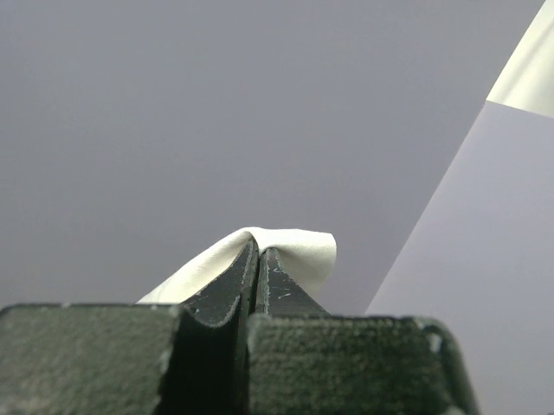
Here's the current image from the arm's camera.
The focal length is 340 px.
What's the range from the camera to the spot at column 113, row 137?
That's 512 millimeters.
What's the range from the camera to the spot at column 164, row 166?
That's 565 millimeters.
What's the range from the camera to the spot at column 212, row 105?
That's 555 millimeters.
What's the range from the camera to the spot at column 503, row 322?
That's 721 millimeters.
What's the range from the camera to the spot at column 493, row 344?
That's 730 millimeters.
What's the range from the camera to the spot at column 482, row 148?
That's 813 millimeters.
